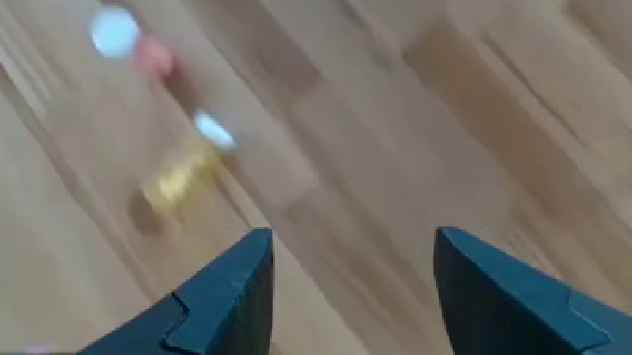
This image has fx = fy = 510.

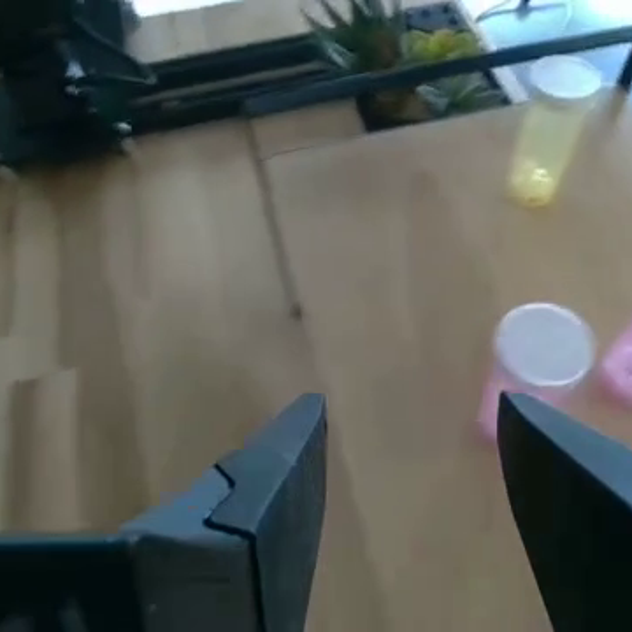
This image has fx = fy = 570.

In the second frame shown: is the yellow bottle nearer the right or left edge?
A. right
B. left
A

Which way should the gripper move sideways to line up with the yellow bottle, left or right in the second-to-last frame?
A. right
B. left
B

